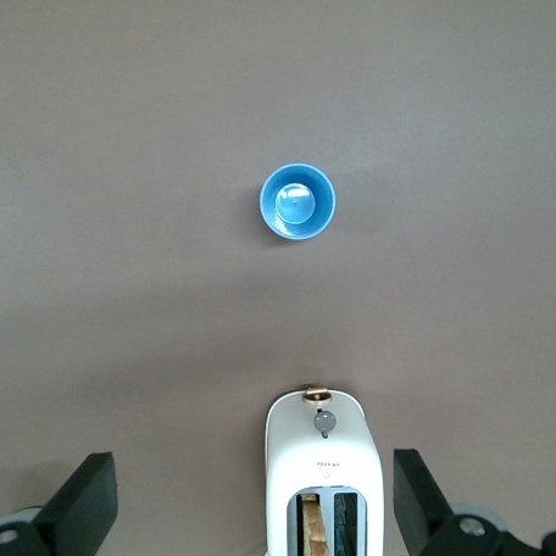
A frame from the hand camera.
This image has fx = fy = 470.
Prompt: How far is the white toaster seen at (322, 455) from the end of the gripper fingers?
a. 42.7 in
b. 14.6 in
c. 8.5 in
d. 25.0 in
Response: b. 14.6 in

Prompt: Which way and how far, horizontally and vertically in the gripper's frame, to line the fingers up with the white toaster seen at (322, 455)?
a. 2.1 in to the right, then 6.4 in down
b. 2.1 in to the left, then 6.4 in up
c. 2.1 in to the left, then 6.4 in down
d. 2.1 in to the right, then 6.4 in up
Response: a. 2.1 in to the right, then 6.4 in down

